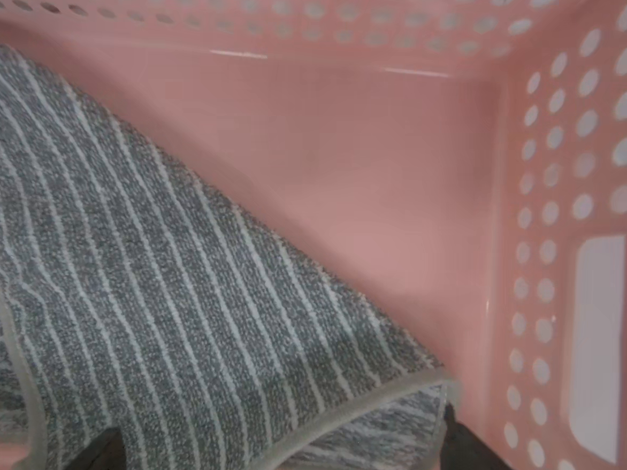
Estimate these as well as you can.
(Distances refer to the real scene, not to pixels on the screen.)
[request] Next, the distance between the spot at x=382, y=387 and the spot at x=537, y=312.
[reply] 7.4 centimeters
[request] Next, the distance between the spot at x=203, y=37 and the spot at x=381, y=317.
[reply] 16.7 centimeters
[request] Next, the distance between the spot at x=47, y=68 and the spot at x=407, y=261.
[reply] 21.0 centimeters
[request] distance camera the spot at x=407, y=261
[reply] 19.9 centimeters
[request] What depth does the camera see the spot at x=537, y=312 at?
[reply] 16.7 centimeters
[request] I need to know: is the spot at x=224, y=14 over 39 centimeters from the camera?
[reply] No
